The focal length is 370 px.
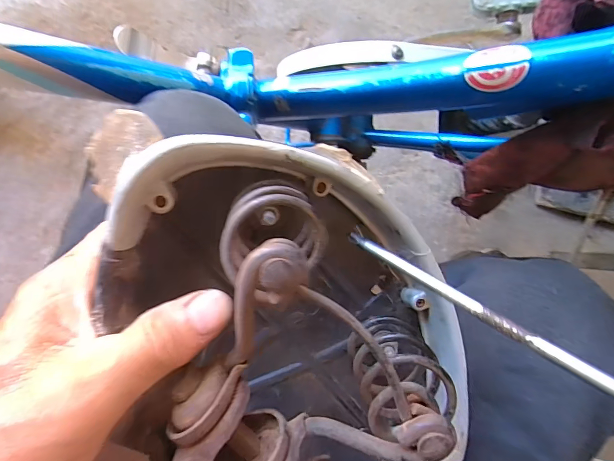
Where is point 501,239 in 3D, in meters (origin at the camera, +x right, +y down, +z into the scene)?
(0.370, 0.012, 0.742)

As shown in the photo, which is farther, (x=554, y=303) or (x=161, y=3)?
(x=161, y=3)

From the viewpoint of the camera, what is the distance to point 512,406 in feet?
0.81

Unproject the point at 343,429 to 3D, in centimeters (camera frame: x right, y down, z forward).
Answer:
(1.4, 8.2, 16.6)

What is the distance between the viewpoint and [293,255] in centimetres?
12.8

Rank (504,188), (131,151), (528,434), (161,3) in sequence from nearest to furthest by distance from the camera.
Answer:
(131,151) < (528,434) < (504,188) < (161,3)

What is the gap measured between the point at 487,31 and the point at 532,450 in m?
0.35

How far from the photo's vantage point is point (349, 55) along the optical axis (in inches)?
13.55

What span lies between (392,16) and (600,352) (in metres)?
0.74

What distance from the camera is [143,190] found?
143 millimetres

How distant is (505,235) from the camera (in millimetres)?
747

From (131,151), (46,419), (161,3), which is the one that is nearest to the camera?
(46,419)

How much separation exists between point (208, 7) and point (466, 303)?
0.80 meters

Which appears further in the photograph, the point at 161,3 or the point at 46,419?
the point at 161,3

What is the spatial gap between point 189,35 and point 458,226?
668mm

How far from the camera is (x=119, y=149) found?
13.6 cm

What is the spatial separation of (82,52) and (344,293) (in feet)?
0.73

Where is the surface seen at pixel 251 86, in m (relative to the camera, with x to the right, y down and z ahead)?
(-0.046, -0.119, 0.291)

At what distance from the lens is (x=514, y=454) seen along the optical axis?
245 millimetres

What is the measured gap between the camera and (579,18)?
0.25 metres

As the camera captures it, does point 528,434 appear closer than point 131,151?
No

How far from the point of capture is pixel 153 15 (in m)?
0.70
